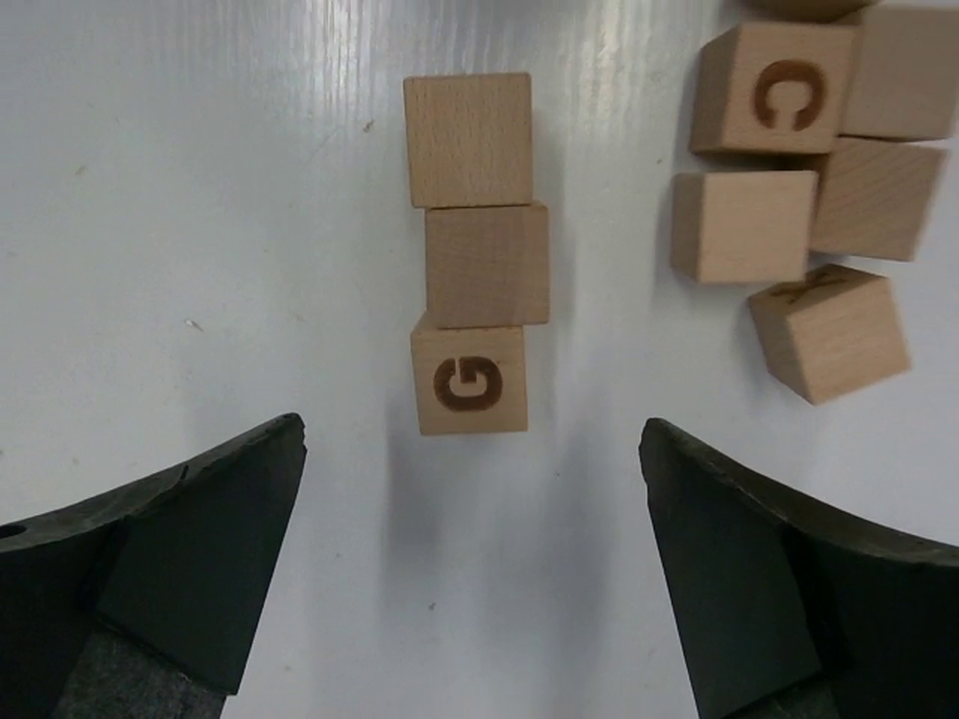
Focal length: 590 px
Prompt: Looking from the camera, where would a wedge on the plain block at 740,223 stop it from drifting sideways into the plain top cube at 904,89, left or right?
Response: right

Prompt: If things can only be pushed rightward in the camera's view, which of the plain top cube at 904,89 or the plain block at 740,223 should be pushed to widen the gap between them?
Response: the plain top cube

